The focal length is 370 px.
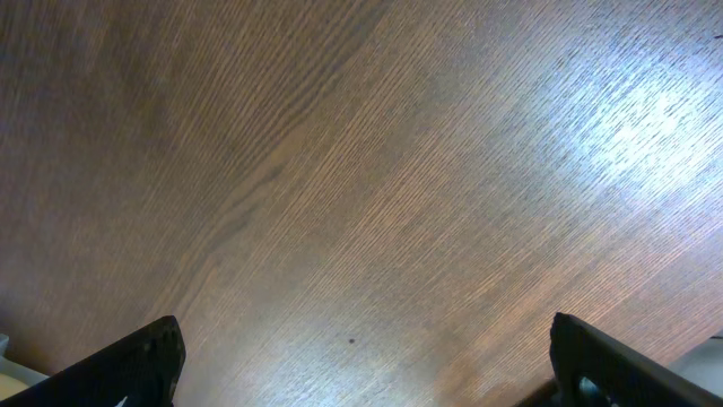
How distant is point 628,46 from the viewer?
0.728 feet

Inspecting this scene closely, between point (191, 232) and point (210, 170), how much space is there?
0.188 ft

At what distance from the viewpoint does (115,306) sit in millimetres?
321

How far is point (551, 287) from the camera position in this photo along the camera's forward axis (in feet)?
0.971

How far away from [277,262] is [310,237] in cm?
3.7

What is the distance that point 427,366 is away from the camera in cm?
33.7

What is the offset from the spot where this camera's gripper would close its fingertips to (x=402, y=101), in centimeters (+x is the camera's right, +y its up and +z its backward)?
(2.9, 10.1, -14.6)

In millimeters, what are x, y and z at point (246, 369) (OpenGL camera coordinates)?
(-106, -159, -347)

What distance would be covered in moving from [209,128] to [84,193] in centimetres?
11.8

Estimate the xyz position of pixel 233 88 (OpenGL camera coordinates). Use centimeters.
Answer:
(-8.2, 7.5, -24.1)

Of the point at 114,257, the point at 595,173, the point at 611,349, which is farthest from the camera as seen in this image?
the point at 114,257

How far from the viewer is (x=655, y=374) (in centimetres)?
6.4

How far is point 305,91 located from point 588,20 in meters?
0.177

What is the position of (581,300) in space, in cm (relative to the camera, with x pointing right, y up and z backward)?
(18.4, -8.1, -30.0)

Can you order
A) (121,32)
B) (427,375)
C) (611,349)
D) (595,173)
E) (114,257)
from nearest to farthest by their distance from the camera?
(611,349) → (121,32) → (595,173) → (114,257) → (427,375)

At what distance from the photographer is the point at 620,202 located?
0.865 feet

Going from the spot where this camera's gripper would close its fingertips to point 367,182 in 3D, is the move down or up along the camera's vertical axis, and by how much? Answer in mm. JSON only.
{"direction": "up", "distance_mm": 49}

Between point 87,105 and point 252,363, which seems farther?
point 252,363

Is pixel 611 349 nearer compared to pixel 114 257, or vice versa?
pixel 611 349

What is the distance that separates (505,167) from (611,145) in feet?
0.234

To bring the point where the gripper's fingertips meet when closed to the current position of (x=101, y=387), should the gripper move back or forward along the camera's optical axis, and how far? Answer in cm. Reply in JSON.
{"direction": "back", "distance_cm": 2.5}

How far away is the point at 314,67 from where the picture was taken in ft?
0.768

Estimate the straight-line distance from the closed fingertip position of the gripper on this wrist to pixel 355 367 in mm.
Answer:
273

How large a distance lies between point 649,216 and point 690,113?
75 millimetres

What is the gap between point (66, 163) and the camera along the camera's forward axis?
0.267 m

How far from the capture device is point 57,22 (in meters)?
0.228

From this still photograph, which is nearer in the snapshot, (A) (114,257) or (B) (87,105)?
(B) (87,105)
